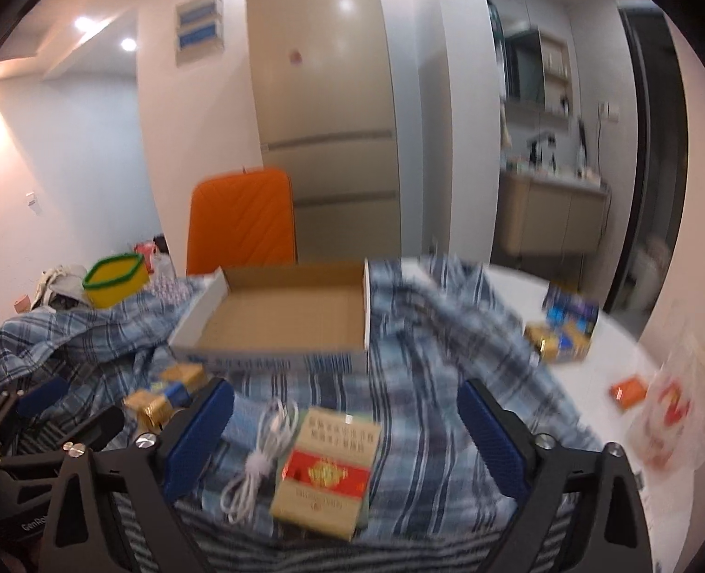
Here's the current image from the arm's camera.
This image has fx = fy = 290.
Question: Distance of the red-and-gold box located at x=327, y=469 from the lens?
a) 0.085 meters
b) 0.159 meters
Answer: b

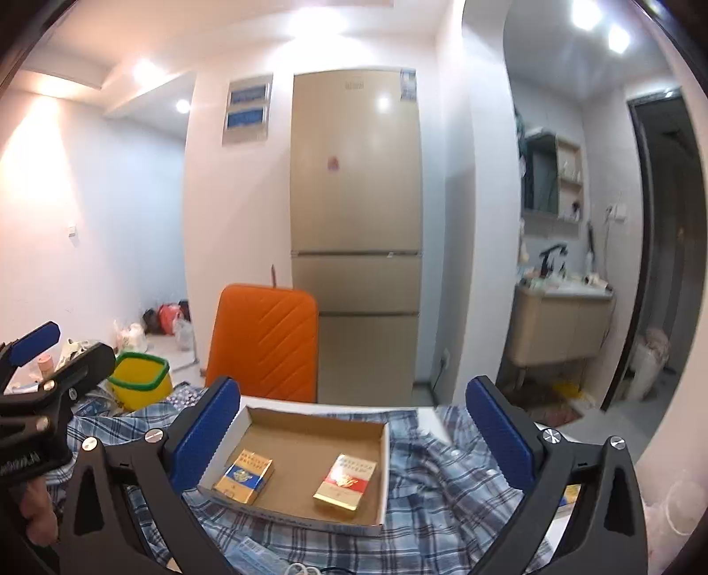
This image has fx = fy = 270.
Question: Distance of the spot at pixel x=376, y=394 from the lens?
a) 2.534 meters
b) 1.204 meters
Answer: b

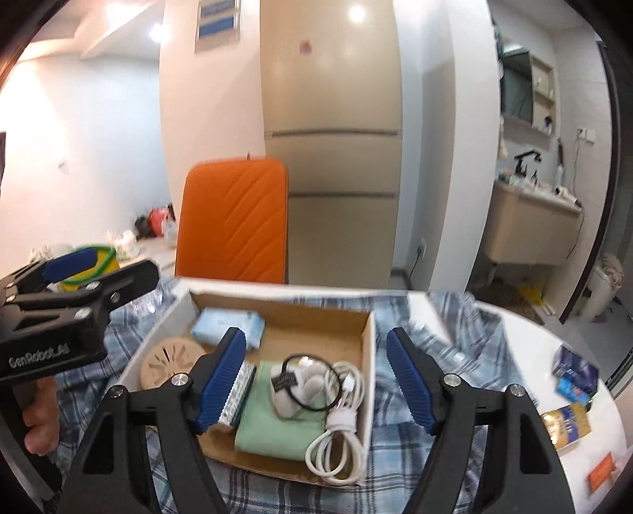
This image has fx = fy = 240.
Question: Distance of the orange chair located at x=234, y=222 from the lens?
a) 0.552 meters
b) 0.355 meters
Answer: a

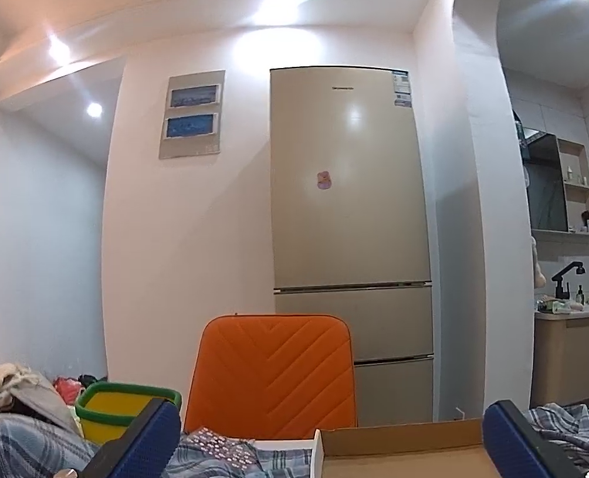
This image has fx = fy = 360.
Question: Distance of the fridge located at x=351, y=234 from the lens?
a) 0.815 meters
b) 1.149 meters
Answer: b

